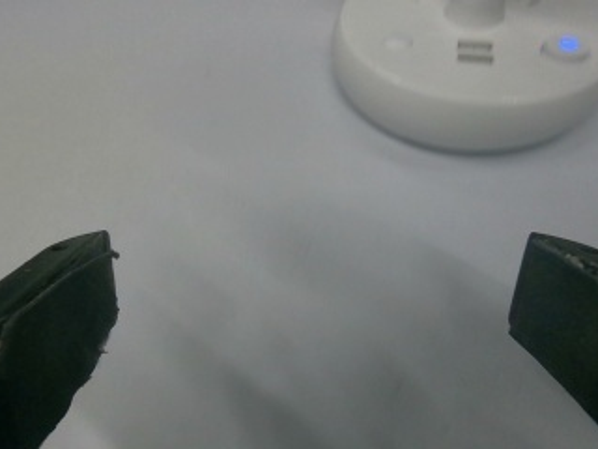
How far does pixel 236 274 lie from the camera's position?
147mm

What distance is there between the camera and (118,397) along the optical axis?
0.407ft

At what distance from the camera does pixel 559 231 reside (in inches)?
6.05

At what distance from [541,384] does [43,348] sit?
0.13m

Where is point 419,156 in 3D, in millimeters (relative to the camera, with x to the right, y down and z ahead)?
(50, -29, 175)

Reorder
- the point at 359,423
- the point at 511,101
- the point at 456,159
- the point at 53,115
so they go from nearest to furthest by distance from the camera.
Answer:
the point at 359,423, the point at 511,101, the point at 456,159, the point at 53,115

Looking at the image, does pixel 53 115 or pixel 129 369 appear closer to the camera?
pixel 129 369

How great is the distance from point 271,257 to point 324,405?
0.176ft

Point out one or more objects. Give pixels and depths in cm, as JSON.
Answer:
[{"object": "blue light", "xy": [567, 45], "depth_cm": 16.4}]

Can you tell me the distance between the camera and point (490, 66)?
16.1 centimetres

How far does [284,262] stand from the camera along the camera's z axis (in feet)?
0.49

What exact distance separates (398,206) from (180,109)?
116 mm

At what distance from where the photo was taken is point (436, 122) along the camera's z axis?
159 mm

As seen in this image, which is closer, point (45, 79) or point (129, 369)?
point (129, 369)

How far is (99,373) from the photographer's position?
12.8 cm

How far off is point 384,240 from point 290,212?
1.47 inches

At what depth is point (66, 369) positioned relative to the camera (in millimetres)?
67

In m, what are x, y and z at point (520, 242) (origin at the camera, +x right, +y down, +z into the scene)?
(0.079, 0.006, 0.152)
